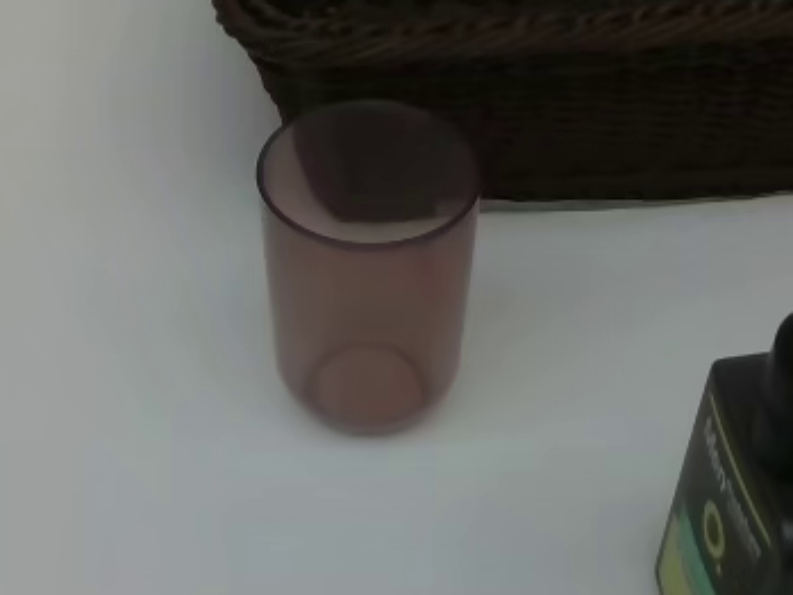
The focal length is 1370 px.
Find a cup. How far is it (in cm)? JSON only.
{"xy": [369, 266], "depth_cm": 40.3}
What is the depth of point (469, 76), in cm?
47.5
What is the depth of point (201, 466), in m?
0.46
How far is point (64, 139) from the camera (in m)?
0.57
